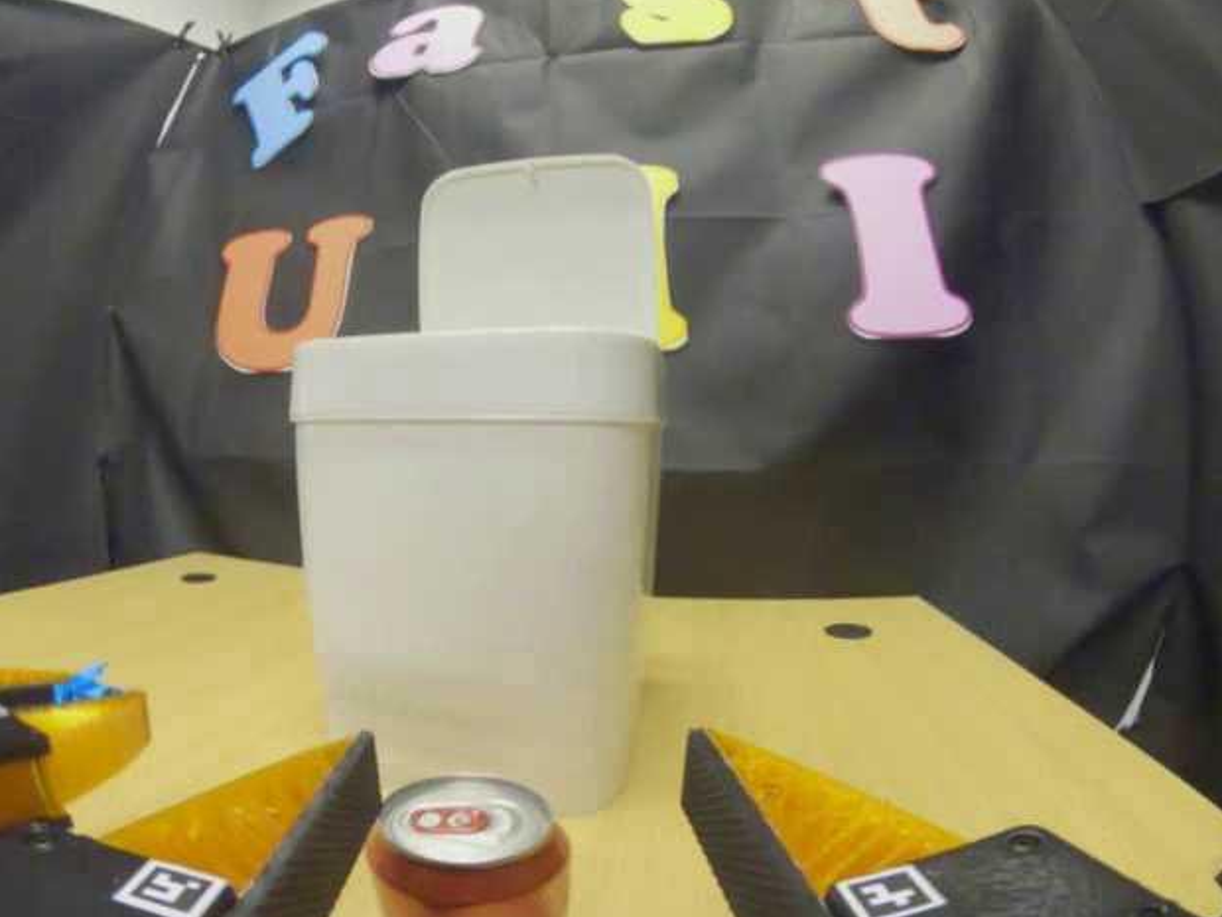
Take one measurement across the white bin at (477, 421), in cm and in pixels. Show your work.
Actual size ≈ 18.3 cm
Edges: (298, 486), (655, 486)
Size in pixels = 655 − 298 = 357 px
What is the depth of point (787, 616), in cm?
68.9
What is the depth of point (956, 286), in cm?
63.8
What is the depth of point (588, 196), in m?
0.445
